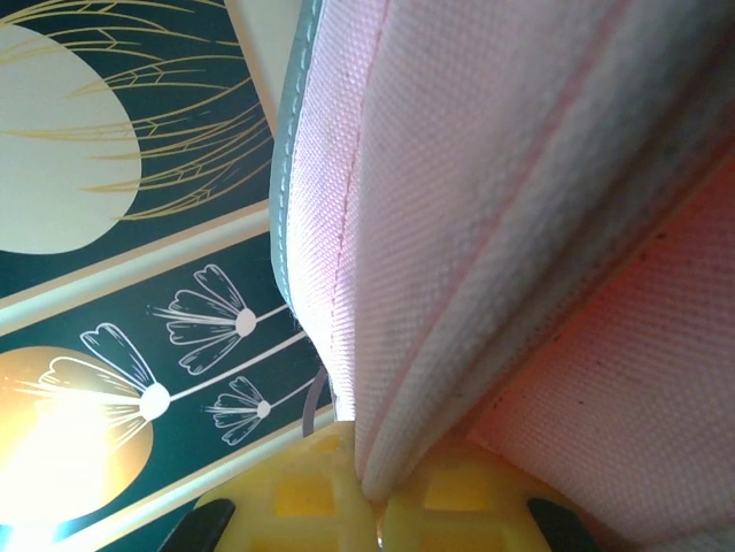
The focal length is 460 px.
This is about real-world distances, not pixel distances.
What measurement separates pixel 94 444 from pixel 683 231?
753mm

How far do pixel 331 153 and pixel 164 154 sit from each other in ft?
1.852

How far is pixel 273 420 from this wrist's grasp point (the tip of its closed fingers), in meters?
0.678

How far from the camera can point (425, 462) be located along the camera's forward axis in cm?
7.1

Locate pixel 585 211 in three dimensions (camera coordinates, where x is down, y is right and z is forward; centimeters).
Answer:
(-0.8, 2.4, 5.1)

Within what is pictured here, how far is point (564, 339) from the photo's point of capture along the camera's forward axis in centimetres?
6.2

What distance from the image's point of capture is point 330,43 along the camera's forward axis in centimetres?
8.7

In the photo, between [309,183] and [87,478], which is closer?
[309,183]

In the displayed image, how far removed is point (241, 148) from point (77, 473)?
508mm

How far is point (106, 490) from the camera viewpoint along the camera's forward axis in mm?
651

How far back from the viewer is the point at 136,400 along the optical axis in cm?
63.8

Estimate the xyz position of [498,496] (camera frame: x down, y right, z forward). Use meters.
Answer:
(0.030, 0.018, 0.063)

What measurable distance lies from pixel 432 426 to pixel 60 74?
640 mm

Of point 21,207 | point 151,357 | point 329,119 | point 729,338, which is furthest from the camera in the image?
point 151,357

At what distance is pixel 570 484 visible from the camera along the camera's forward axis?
0.215ft

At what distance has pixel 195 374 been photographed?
662 millimetres

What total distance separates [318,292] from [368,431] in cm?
4.1

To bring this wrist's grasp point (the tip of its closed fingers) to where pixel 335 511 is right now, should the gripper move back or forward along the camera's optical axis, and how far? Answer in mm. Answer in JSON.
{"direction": "back", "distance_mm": 31}

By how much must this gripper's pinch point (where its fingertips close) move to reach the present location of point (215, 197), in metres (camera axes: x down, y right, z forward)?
(-0.148, -0.208, 0.521)

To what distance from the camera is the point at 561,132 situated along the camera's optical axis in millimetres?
50

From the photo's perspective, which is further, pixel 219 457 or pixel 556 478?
pixel 219 457

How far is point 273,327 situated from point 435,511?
2.121ft

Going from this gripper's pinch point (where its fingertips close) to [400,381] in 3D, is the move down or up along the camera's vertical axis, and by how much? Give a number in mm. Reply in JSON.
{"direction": "up", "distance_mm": 20}

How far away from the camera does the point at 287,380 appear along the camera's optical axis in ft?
2.356

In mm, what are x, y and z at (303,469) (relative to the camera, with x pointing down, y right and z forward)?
(30, -10, 71)

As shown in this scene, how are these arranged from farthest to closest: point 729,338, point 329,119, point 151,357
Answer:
point 151,357 → point 329,119 → point 729,338
